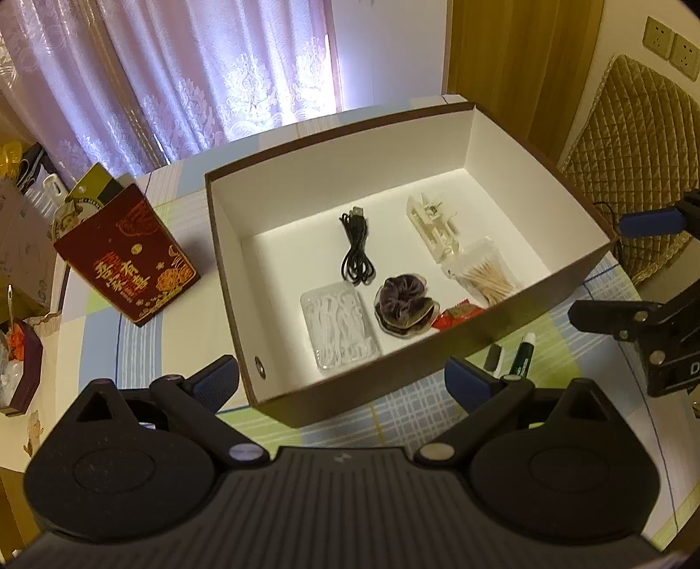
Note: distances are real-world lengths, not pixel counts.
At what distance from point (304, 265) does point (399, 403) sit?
0.187 m

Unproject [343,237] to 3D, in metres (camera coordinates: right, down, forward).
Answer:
(0.001, -0.051, 0.395)

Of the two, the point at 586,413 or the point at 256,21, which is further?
the point at 256,21

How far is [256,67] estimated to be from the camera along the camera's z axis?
1124 millimetres

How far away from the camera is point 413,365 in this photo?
0.236 m

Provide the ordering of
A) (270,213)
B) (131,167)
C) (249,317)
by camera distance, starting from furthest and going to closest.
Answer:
(131,167) → (270,213) → (249,317)

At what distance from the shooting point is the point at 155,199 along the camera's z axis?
478 millimetres

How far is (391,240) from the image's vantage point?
0.387m

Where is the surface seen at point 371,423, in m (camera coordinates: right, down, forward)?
(0.027, 0.133, 0.280)

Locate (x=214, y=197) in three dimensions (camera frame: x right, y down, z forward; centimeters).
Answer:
(-13.6, -8.8, 32.1)

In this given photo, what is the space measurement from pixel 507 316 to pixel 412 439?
0.138 m

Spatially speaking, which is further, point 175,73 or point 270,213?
point 175,73

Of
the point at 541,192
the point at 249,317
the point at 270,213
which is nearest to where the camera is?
the point at 249,317

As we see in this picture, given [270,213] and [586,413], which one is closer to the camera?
[586,413]

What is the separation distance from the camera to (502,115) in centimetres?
65.9

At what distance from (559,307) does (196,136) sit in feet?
4.849

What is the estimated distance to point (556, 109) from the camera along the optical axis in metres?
0.676

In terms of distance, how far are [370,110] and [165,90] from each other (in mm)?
1028

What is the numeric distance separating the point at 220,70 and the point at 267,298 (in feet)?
4.023

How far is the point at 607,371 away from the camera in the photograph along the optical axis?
0.876 ft

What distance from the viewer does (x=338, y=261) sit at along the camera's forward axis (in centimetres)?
37.7

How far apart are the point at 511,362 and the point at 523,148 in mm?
237

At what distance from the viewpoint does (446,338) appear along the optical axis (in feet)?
0.689
